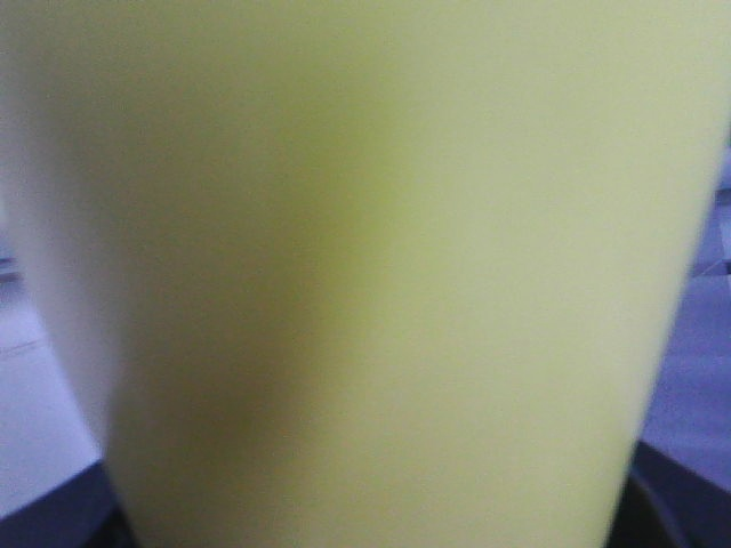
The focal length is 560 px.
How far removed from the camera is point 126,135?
0.132 ft

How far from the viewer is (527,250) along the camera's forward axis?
0.147 feet

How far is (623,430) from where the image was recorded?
0.060 m

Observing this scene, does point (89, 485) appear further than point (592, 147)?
Yes

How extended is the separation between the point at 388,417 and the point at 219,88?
1.16 inches

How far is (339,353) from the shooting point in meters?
0.046

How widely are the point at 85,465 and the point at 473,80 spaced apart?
0.263 metres

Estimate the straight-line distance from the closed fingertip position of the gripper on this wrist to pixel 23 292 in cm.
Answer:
18.8

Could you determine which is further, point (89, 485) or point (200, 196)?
point (89, 485)

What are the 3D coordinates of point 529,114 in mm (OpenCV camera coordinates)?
(12, -11, 41)

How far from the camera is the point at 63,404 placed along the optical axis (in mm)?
243

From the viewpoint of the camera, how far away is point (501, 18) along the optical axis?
3.9 centimetres

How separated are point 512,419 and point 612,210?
2.0 cm

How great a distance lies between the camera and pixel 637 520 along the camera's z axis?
0.063 m

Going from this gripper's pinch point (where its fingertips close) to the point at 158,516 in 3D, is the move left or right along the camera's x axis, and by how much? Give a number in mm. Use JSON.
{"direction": "left", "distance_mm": 24}

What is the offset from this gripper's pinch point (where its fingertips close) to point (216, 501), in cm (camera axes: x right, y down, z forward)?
(-1.7, -0.9, -6.2)

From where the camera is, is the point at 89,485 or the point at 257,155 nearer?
the point at 257,155

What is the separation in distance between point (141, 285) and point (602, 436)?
4.7cm

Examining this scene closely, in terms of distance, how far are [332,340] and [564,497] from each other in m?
0.031

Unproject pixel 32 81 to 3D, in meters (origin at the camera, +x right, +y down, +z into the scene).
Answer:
(-0.023, -0.013, 0.040)

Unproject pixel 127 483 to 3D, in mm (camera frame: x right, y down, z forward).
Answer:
(-25, 24, 60)

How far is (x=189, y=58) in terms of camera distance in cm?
3.8

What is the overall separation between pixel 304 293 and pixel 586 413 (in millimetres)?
31

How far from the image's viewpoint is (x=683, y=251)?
5.6 centimetres

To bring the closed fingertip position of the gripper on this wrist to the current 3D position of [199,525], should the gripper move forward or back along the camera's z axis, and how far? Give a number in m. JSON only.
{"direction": "back", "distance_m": 0.059}
